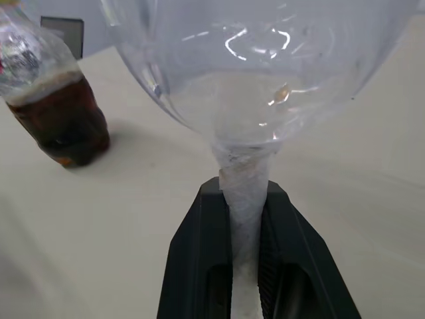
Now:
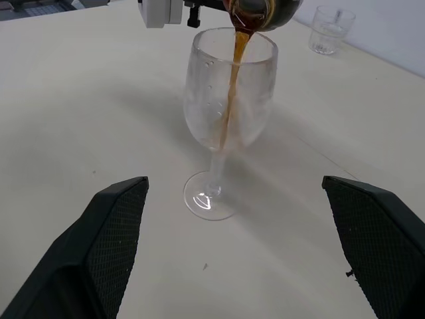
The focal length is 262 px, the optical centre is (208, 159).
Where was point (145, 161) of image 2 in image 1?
out of view
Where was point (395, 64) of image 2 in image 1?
out of view
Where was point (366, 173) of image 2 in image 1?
out of view
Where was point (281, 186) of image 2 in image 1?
out of view
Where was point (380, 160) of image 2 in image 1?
out of view
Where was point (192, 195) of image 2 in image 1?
out of view
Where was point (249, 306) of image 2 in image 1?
out of view
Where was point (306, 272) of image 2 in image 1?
out of view
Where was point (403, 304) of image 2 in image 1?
on the gripper
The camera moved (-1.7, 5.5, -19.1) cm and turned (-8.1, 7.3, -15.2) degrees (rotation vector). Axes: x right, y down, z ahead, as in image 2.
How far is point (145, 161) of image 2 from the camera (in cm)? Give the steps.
Same point in image 1: out of view, so can't triangulate
Depth by eye ≈ 32.4 cm
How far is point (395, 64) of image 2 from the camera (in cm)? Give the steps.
Same point in image 1: out of view, so can't triangulate
Depth by eye ≈ 58.3 cm
